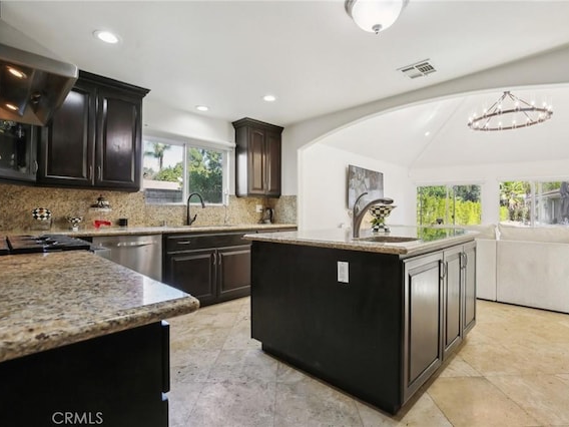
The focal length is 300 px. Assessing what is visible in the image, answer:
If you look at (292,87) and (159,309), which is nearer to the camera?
(159,309)

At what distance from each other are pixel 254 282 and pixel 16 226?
2360 millimetres

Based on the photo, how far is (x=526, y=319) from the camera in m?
3.02

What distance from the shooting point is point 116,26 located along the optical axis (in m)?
2.24

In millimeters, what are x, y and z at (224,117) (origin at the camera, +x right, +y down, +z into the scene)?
(-857, -1387, 4375)

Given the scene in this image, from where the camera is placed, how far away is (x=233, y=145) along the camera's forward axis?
14.9ft

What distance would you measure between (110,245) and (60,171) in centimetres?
83

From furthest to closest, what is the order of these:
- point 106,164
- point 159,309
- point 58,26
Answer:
point 106,164, point 58,26, point 159,309

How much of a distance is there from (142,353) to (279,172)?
14.0ft

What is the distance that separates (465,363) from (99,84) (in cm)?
410

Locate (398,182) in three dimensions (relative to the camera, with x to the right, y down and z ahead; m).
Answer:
(3.00, -0.81, 7.78)

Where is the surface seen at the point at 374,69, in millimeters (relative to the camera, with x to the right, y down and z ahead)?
(865, -1382, 2848)

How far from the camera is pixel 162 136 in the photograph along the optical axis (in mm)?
3917

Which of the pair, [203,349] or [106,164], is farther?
[106,164]

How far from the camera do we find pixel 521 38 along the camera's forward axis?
2.28 m

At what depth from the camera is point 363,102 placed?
3755 mm

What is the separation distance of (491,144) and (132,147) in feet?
25.2

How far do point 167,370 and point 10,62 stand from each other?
5.11ft

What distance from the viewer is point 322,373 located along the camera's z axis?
77.2 inches

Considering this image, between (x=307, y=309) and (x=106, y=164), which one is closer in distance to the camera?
(x=307, y=309)

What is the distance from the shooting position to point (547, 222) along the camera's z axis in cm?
694

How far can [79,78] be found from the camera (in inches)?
115

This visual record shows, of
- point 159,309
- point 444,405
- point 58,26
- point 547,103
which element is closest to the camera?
point 159,309
